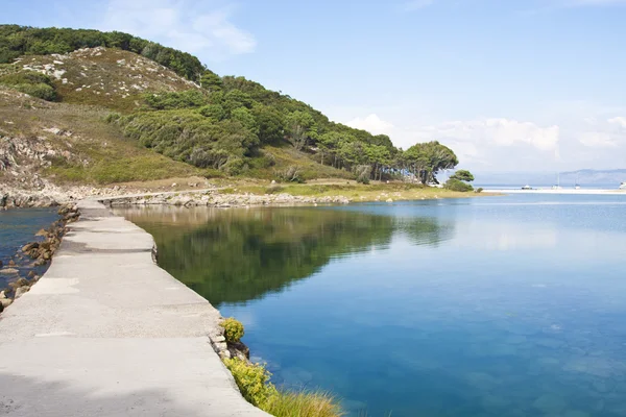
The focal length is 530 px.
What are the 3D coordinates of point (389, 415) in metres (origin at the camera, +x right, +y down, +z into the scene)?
(1.25, 3.37, 8.70)

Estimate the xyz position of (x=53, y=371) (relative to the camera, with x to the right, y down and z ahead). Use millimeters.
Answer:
(-3413, 2149, 7039)

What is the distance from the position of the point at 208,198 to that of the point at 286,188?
42.2ft

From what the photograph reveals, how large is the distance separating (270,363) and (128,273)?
234 inches

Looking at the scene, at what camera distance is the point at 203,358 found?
25.6ft

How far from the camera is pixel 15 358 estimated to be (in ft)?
25.0

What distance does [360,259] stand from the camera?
2400cm

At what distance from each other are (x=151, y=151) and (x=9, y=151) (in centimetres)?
1707

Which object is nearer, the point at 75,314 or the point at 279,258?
the point at 75,314

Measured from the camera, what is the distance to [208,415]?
5.65 metres

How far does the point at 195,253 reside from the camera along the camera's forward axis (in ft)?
79.6

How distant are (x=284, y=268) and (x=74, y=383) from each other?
14.9 meters

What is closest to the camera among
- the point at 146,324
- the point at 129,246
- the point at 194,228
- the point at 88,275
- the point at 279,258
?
the point at 146,324

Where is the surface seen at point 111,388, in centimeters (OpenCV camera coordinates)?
(-243, 217, 643)

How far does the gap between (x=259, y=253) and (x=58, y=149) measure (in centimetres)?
4510

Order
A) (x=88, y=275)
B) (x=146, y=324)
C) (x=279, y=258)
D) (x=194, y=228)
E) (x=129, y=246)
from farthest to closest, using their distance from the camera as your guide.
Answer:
(x=194, y=228)
(x=279, y=258)
(x=129, y=246)
(x=88, y=275)
(x=146, y=324)

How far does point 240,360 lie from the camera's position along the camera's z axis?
360 inches

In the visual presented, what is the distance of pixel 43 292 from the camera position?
1218 cm

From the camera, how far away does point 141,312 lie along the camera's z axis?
10.6 metres

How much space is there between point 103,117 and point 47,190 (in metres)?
28.2

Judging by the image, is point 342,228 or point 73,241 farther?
point 342,228

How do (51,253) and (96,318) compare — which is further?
(51,253)

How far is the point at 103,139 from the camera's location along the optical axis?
67.9 m
